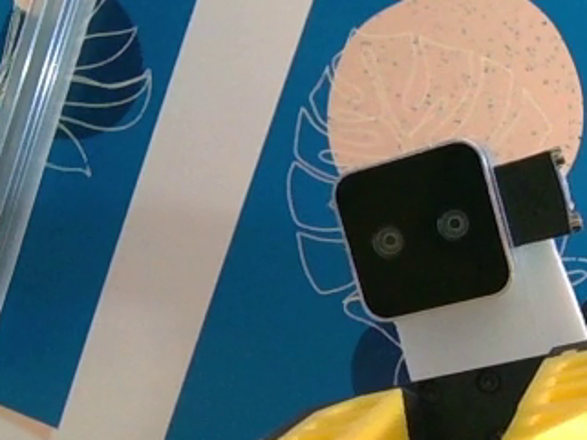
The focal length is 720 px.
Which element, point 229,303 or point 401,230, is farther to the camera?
point 229,303

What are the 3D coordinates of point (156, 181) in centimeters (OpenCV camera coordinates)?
(-13.3, -3.6, 73.6)

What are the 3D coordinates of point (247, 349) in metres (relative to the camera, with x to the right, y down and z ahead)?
(-0.043, 0.127, 0.704)

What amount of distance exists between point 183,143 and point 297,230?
143mm

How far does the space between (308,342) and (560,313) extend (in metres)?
0.52

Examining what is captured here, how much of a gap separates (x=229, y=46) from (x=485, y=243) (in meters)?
0.58

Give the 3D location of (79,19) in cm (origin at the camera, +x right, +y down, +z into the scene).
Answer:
(-20.9, -19.7, 75.5)

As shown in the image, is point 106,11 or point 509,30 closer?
point 509,30

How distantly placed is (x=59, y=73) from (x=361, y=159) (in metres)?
0.32

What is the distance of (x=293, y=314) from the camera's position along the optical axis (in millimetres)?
695

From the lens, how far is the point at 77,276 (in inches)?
29.55

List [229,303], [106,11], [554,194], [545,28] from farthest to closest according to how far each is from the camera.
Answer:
[106,11]
[229,303]
[545,28]
[554,194]

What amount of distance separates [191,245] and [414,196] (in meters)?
0.55

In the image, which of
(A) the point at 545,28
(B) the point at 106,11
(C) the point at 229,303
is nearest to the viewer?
(A) the point at 545,28

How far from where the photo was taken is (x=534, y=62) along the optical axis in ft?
2.15

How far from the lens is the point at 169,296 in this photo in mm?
727

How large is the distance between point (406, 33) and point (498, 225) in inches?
21.09

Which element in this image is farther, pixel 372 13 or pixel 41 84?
pixel 41 84

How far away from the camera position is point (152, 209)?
736 mm

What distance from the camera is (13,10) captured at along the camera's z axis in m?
0.72

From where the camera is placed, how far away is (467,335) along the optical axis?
0.622ft

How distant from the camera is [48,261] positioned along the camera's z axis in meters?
0.76

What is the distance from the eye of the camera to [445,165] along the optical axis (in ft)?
0.61
